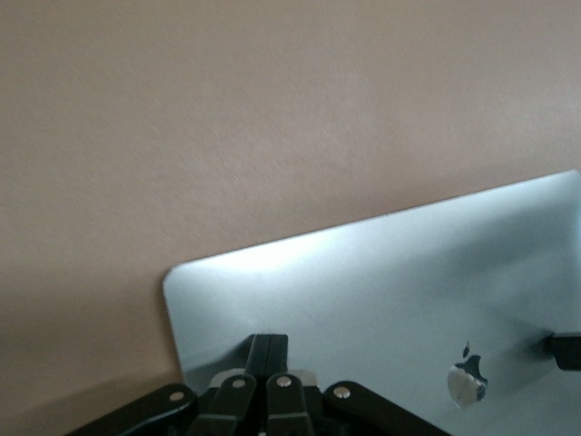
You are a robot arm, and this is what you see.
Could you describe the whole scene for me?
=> A flat metallic device with an Apple logo sits at a tilt against a plain, lightly textured surface. Black gripper parts with visible screws reach in from the bottom, and another dark piece pokes in at the right edge. Soft light leaves bright patches and shadows on the metal.
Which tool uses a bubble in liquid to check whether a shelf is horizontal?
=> A spirit level
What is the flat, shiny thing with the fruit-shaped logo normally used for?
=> It looks like an Apple computer or tablet, which is normally used for things like browsing, writing and watching videos.
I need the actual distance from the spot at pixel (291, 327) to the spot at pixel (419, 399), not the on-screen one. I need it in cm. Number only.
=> 9.3
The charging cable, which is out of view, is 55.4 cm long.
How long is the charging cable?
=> The charging cable is 55.4 cm long.
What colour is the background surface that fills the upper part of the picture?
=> It is a tan or beige colour.
